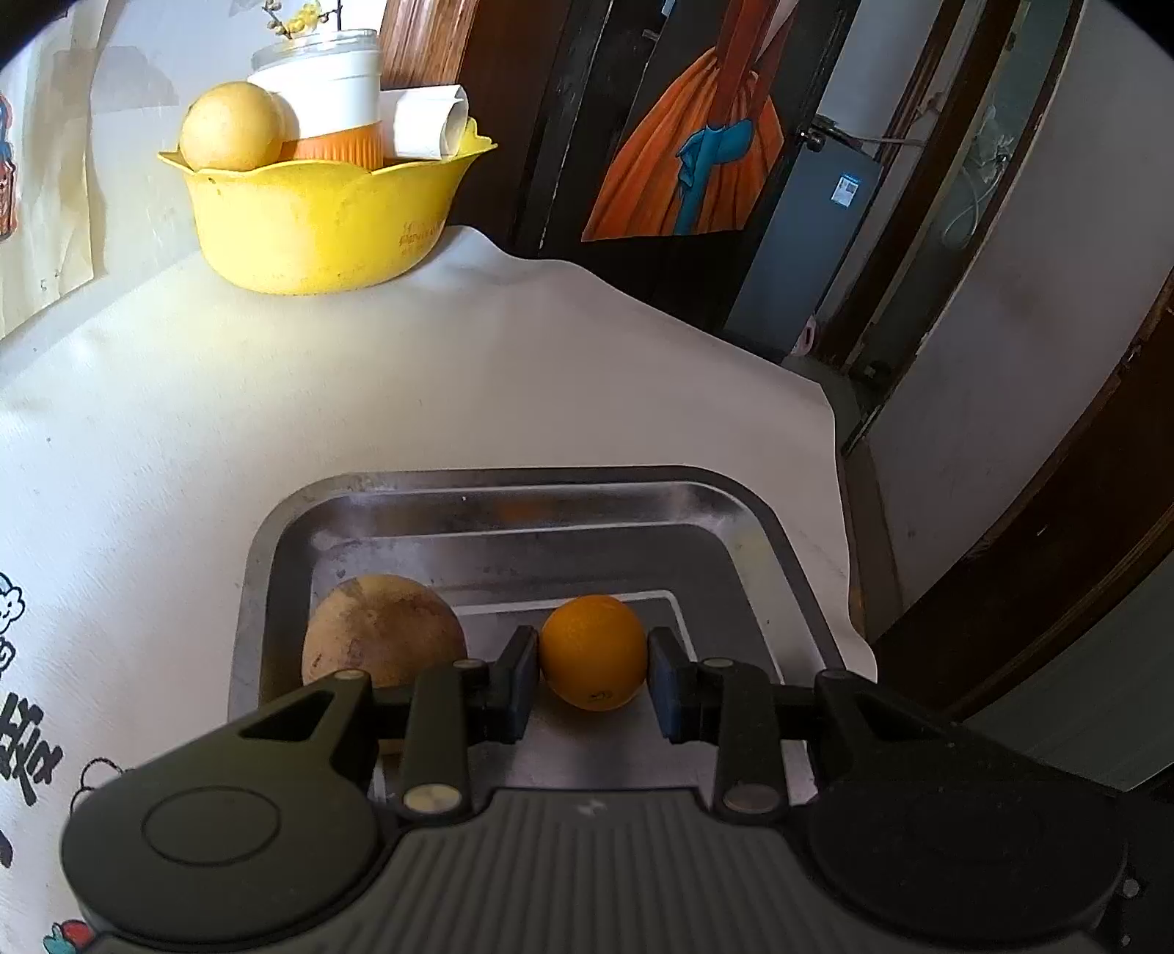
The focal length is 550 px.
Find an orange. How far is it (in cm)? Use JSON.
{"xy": [593, 650], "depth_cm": 13.7}
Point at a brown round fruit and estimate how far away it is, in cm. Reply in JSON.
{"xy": [389, 627], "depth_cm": 12.8}
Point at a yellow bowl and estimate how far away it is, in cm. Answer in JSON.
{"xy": [303, 227], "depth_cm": 22.5}
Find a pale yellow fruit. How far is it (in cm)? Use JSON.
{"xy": [230, 127], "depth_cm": 16.4}
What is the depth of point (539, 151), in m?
0.521
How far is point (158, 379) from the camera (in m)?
0.208
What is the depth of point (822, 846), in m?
0.048
